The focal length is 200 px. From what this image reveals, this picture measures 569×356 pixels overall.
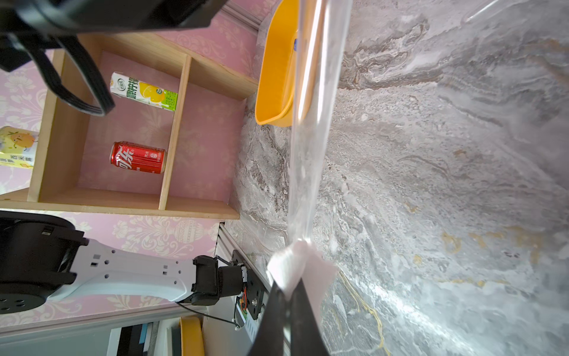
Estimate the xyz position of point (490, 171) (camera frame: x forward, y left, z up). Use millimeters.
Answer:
(162, -167, 2)

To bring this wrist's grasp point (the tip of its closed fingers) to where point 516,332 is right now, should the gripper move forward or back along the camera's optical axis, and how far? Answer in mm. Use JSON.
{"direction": "forward", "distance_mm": 44}

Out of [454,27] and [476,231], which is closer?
[476,231]

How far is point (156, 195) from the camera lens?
2.133 ft

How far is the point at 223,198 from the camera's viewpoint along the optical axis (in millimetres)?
770

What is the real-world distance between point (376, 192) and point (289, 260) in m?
0.197

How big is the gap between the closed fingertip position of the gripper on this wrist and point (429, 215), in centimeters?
17.1

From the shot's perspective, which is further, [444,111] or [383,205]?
[383,205]

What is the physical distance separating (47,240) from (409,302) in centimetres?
43.0

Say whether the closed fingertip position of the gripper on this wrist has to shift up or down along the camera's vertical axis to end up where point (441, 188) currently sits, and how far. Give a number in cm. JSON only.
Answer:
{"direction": "up", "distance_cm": 3.8}

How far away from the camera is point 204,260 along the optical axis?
44.4 cm

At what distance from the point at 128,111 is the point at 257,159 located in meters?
0.421

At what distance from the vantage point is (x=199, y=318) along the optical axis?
770 mm

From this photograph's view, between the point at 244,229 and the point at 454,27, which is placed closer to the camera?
the point at 454,27

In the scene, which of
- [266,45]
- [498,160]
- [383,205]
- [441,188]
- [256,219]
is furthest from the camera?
[256,219]

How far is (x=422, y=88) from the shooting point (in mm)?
217

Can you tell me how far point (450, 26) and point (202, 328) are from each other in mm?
997

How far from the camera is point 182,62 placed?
54.7 cm

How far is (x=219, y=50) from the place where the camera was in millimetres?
726

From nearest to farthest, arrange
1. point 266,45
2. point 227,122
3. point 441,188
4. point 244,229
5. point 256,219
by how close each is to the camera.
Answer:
point 441,188
point 266,45
point 256,219
point 244,229
point 227,122

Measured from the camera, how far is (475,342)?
15.5 centimetres

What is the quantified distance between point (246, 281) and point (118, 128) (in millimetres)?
559

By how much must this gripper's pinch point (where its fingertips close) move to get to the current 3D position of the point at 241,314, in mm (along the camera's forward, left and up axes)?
(401, 107, -272)

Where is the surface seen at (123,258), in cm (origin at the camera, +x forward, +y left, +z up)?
(31.8, 25.7, -12.5)

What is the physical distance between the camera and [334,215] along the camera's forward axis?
29.6 cm

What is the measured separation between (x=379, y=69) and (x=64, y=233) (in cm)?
47.0

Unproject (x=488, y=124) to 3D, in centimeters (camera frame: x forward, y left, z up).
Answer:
(16.7, -17.1, 3.9)
